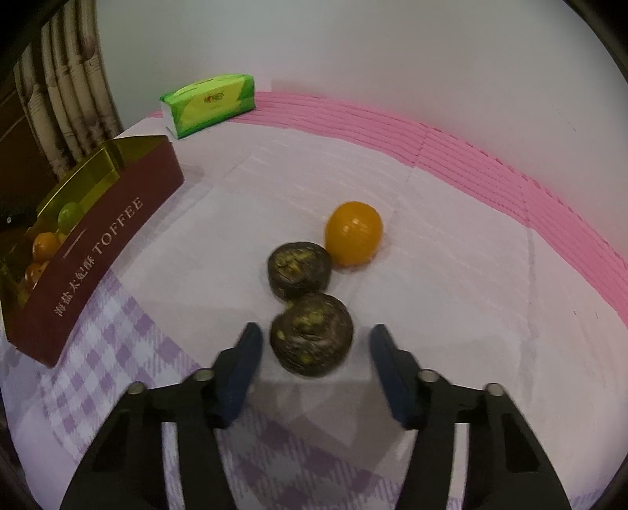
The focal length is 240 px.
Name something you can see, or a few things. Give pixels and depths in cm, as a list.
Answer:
- orange fruit (353, 233): 13.2 cm

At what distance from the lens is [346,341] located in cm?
10.8

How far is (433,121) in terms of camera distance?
286 millimetres

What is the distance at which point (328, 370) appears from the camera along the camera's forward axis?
104 mm

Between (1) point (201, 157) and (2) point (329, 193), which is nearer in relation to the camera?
(2) point (329, 193)

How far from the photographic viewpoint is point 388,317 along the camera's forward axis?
0.132 metres

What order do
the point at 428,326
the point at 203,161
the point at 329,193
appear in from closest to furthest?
the point at 428,326 < the point at 329,193 < the point at 203,161

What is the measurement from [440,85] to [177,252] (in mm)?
380

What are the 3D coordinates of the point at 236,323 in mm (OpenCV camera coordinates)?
(-44, 33, 129)

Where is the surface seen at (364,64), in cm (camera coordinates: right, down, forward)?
(7.6, -30.7, 26.8)

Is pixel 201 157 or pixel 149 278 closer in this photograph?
pixel 149 278

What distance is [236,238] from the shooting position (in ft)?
0.538

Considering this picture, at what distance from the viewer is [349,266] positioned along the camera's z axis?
15.2cm

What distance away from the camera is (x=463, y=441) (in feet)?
0.287

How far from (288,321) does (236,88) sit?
34.7cm

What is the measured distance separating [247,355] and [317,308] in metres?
0.038

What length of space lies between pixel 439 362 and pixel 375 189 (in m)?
0.146

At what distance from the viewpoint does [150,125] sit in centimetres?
33.3
